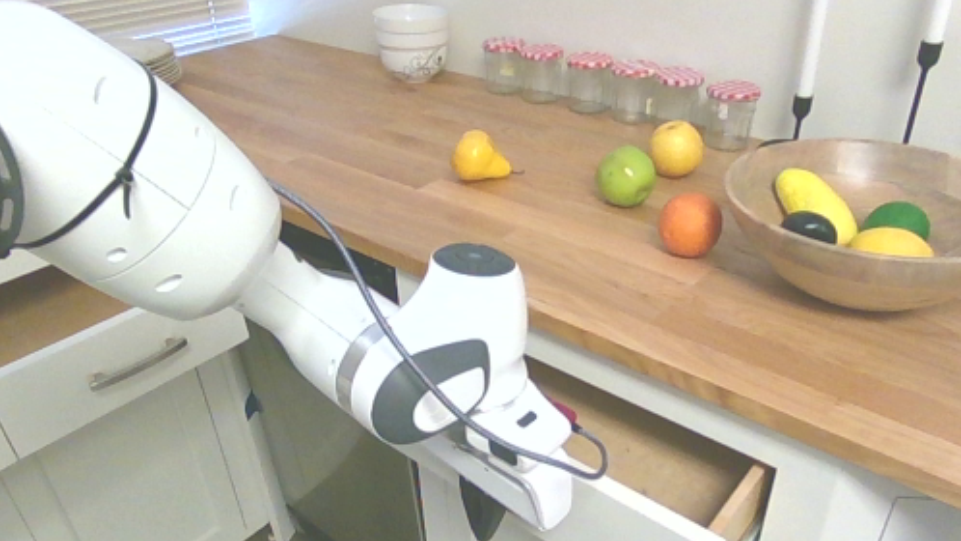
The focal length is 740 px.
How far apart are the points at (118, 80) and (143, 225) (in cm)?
6.4
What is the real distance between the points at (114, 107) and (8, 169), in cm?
5.8
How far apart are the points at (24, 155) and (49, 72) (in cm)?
3.6
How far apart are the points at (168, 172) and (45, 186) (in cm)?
5.1
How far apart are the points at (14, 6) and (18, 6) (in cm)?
0.1
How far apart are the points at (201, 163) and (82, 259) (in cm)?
7.1
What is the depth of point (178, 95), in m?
0.36
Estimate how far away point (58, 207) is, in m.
0.32
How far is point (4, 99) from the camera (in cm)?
29.5
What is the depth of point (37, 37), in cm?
30.4
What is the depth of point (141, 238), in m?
0.35
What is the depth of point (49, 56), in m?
0.30
